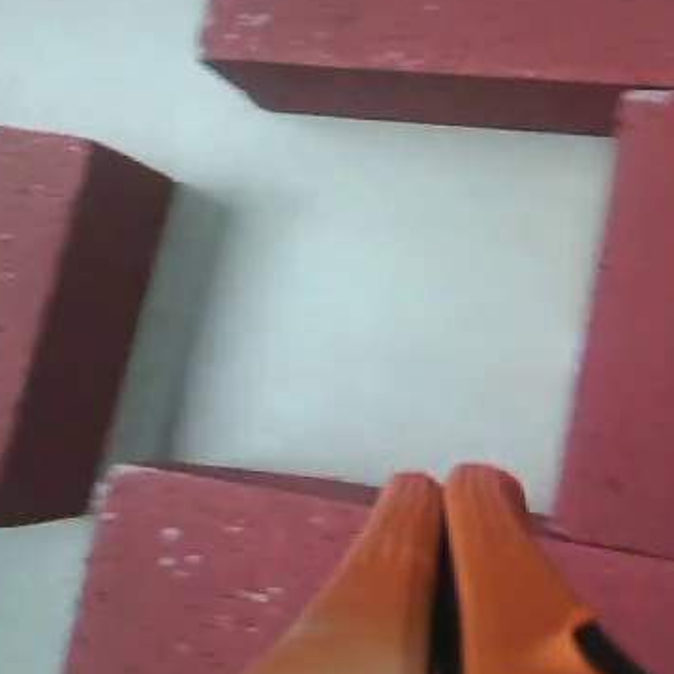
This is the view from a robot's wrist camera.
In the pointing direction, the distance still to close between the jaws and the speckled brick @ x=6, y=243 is 16.6cm.
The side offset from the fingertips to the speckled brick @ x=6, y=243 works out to 13.0cm to the left.
